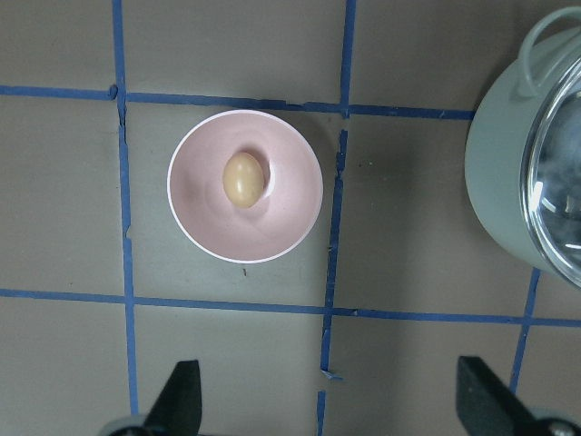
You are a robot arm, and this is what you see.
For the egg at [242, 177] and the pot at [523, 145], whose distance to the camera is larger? The egg
